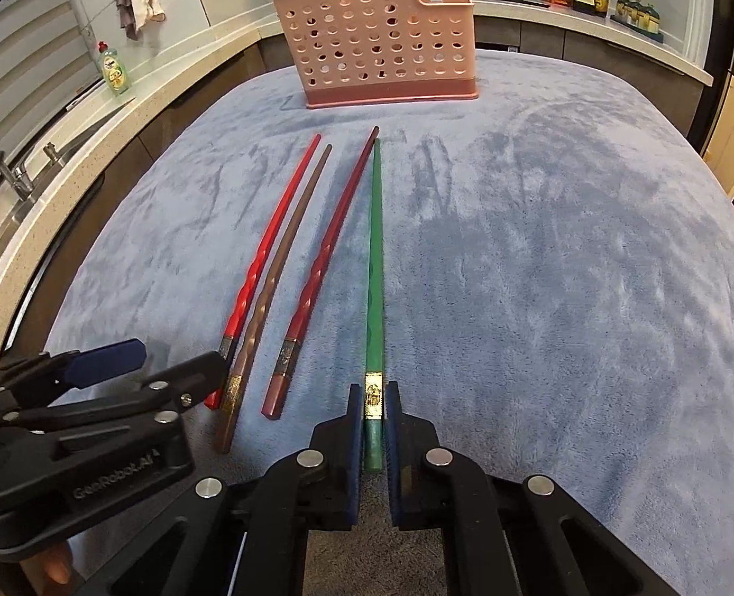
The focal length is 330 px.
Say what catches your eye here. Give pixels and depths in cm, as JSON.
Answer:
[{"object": "green chopstick", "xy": [374, 276], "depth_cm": 16.9}]

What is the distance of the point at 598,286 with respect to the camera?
0.471ft

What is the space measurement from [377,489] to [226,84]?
825 millimetres

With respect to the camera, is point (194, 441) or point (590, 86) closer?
point (194, 441)

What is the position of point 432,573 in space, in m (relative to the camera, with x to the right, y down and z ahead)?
(0.025, 0.106, 0.091)

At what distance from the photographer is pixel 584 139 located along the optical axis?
0.709 feet

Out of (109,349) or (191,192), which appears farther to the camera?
(191,192)

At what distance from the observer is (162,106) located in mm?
427

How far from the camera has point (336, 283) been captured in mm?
177

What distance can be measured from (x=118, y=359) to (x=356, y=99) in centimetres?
31.6

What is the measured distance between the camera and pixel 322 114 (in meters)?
0.30

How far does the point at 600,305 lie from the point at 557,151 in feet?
0.47

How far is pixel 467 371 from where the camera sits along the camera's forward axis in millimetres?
137

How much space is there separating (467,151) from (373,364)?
0.18 metres

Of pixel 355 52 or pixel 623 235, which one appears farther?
pixel 355 52

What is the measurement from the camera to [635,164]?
0.19 meters

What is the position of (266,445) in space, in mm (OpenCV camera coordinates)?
(-46, 67, 135)

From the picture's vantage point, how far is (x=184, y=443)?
0.256 feet
